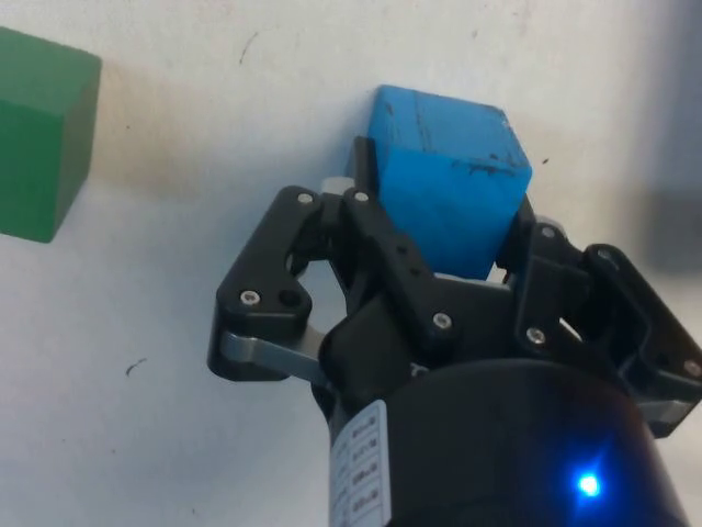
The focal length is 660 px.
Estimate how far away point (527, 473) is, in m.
0.103
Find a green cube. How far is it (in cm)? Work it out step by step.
Pixel: (49, 81)
Endpoints: (51, 42), (51, 239)
Apparent span = 239 - 42 = 197 px
True span ≈ 6.8 cm
Depth = focal length * true span / apparent span = 660 * 6.8 / 197 = 22.8 cm
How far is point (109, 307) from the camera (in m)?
0.308
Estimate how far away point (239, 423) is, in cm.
36.2
